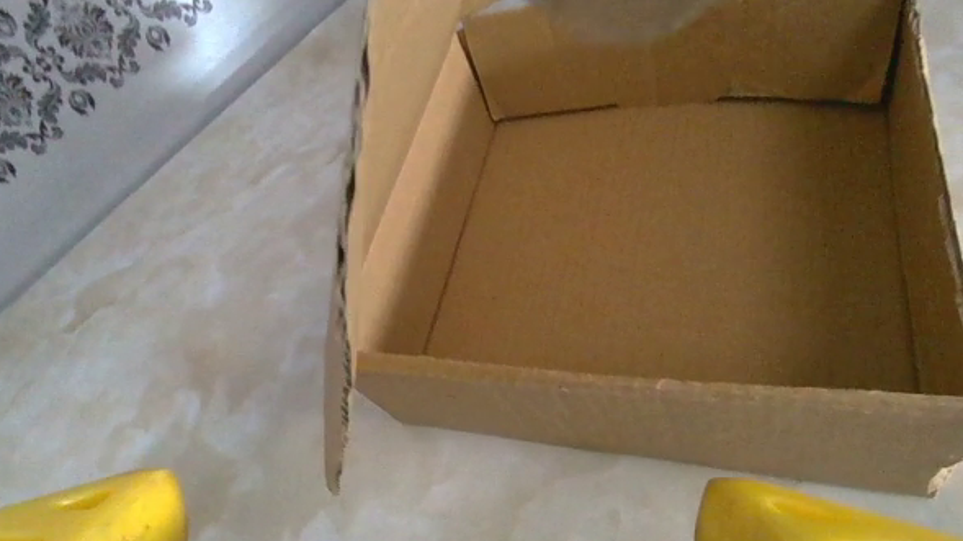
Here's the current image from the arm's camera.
<question>Is the cardboard box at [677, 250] on the left or right of the gripper as seen in the photo?</question>
<answer>right</answer>
<question>Tell me how far into the scene the cardboard box sits, measured from the camera. In m, please. Just the number.</question>
<answer>0.219</answer>
